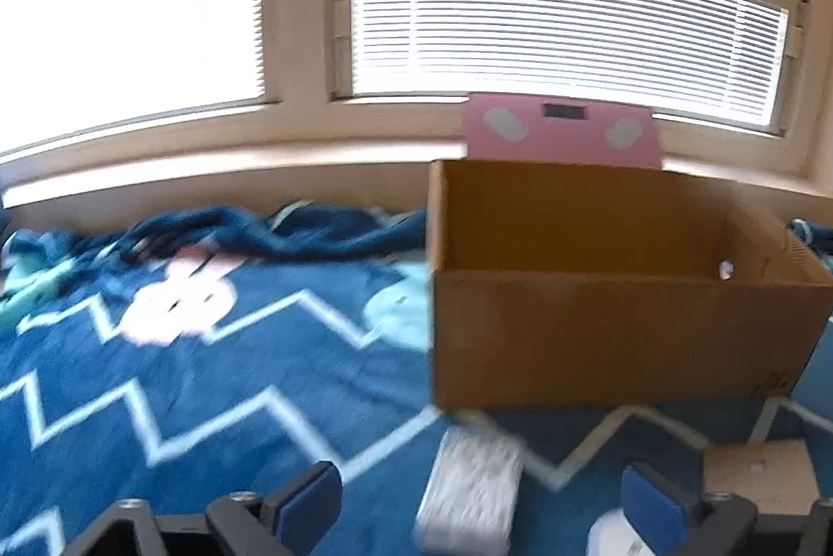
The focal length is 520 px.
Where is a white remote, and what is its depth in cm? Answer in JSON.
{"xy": [464, 516], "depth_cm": 30.1}
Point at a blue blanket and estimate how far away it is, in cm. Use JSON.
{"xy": [189, 377], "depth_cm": 42.2}
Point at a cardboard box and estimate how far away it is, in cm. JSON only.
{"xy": [576, 286], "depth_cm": 33.7}
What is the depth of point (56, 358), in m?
0.426
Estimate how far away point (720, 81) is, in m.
0.670
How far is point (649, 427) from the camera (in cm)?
40.5
